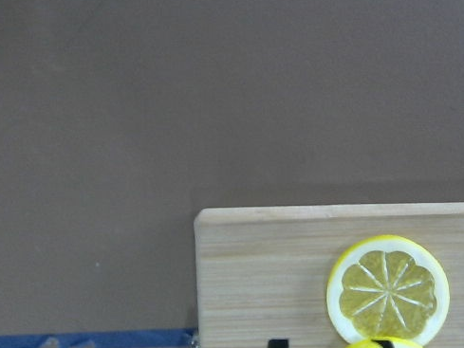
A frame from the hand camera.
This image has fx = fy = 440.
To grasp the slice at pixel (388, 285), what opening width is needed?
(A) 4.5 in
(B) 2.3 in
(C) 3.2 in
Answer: B
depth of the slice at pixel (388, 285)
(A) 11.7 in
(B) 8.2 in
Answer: B
